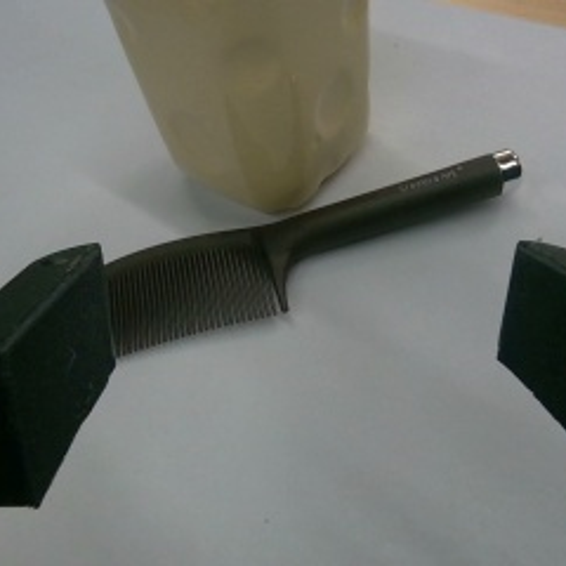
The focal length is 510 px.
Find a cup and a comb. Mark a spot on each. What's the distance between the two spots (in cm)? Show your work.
Cup: pixel (248, 64), depth ≈ 17.7 cm
Comb: pixel (199, 284), depth ≈ 22.8 cm
Offset across the image ≈ 8.0 cm
Depth offset = 22.8 − 17.7 = 5.1 cm
Total distance = √(offset across the image² + depth offset²) = √(8.0² + 5.1²) = 9.5 cm
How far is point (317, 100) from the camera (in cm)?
20.5
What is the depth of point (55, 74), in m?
0.361
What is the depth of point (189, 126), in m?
0.218
